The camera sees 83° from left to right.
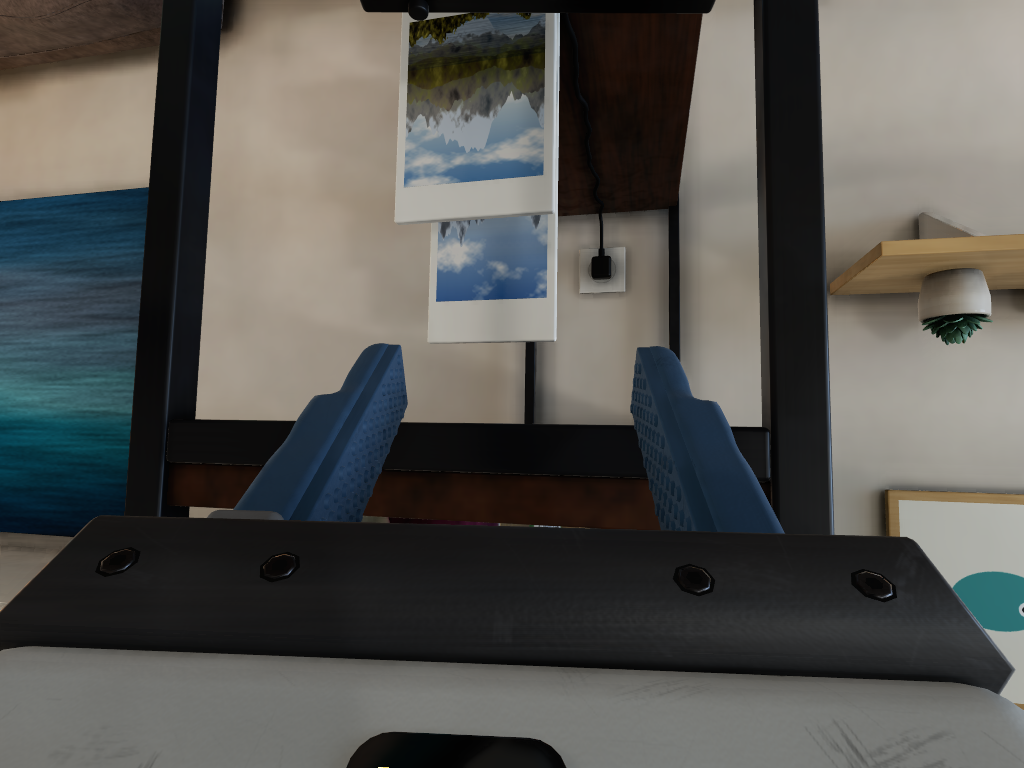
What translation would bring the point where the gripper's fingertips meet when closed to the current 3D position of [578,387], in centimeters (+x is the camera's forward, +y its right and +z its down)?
(89.1, 12.0, 0.9)

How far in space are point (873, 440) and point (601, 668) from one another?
3.453 feet

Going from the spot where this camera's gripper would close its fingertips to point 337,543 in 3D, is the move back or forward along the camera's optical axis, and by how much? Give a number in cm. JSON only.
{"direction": "back", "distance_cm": 8.9}

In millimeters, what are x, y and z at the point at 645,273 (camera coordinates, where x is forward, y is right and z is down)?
(1045, 242, -200)

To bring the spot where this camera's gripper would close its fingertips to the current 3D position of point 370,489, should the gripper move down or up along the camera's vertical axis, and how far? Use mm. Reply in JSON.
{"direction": "down", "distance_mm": 26}

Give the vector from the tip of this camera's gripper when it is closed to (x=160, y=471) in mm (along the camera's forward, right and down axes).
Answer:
(74, -147, 38)

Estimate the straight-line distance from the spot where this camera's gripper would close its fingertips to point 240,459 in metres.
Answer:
0.133

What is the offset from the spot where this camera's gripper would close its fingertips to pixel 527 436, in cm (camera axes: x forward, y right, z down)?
(4.1, 0.4, 2.1)

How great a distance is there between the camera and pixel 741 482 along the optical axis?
0.104 metres

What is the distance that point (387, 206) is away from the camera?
117.5 cm

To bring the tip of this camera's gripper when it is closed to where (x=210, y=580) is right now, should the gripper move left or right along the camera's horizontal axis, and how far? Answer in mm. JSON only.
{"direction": "left", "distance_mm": 38}

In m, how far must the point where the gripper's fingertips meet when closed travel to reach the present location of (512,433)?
0.047

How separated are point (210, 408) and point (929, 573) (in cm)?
134.9

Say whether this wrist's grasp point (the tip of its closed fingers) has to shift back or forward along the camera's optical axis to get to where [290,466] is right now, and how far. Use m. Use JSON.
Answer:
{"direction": "back", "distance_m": 0.054}

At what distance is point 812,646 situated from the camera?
0.061 m

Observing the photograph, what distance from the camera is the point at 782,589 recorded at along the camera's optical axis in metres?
0.067

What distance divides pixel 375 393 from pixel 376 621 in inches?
3.09

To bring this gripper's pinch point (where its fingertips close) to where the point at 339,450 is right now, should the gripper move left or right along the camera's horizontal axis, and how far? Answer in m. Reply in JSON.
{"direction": "left", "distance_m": 0.036}

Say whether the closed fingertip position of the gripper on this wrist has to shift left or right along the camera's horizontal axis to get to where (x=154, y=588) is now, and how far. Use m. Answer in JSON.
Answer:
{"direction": "left", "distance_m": 0.044}

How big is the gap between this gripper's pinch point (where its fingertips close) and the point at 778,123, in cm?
12.7
